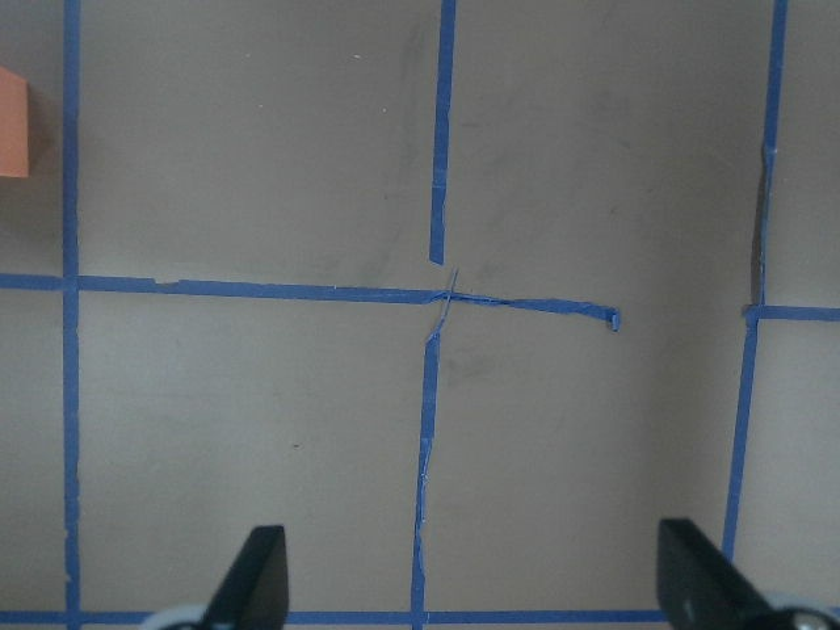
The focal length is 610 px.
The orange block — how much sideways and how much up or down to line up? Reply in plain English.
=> The horizontal and vertical correction to target the orange block is 10.6 inches to the left and 7.0 inches up.
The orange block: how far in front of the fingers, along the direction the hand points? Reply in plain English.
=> In the gripper's forward direction, the gap from the tips to the orange block measures 9.3 inches.
